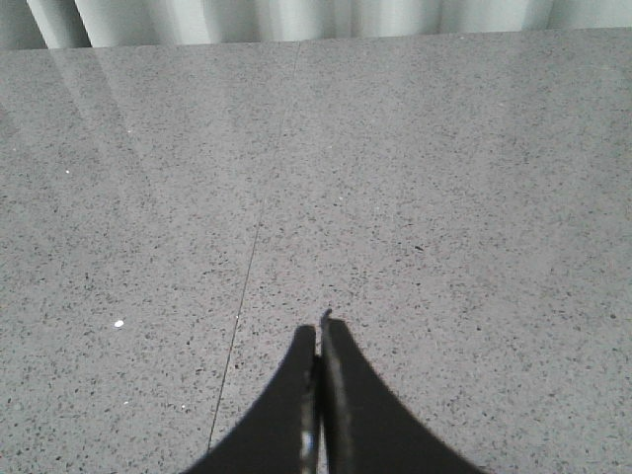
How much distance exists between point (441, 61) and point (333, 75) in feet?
0.410

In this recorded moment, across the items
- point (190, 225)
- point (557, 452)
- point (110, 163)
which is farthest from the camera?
point (110, 163)

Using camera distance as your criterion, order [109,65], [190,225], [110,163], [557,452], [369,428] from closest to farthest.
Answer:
[369,428], [557,452], [190,225], [110,163], [109,65]

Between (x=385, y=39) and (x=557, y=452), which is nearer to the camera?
(x=557, y=452)

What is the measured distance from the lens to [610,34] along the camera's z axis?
57.5 centimetres

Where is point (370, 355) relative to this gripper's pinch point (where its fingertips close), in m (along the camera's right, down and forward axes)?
(0.032, 0.047, 0.179)

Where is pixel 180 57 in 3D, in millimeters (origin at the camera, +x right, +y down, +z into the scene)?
(-165, -209, 609)

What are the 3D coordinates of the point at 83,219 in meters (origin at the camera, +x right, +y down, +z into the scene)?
(-0.189, -0.005, 0.403)

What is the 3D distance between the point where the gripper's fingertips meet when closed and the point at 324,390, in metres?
0.027

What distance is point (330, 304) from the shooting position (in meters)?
0.324

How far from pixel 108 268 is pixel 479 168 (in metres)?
0.308

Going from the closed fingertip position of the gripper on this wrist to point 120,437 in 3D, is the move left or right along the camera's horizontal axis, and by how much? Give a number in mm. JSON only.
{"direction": "left", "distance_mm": 109}

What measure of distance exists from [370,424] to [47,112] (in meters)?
0.570

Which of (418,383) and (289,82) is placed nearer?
(418,383)

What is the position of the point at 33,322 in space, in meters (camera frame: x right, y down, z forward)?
(-0.188, 0.065, 0.330)

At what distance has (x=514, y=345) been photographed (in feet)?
0.964

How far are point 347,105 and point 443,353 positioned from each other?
29.4 centimetres

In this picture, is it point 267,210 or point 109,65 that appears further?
point 109,65

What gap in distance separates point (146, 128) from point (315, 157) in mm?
184

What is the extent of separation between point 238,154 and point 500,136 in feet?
0.789

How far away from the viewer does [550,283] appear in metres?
0.324

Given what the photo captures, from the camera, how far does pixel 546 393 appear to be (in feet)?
0.892

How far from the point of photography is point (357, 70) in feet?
1.819

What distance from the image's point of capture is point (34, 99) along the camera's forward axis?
0.557 m

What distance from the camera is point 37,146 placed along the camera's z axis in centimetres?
48.7

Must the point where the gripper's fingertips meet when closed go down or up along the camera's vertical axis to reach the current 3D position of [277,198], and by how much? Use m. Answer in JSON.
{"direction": "up", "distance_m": 0.054}

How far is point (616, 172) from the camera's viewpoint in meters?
0.399
